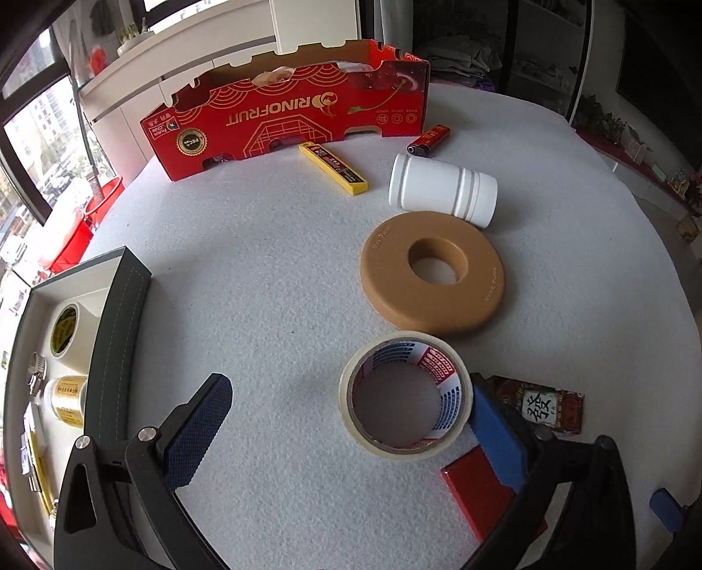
- the spot at column 159, row 396 depth (from camera) (cm): 12.3
- the spot at column 363, row 520 depth (from camera) (cm): 9.0
- the spot at column 450, row 400 depth (from camera) (cm): 10.2
- the spot at column 271, row 293 depth (from camera) (cm): 15.3
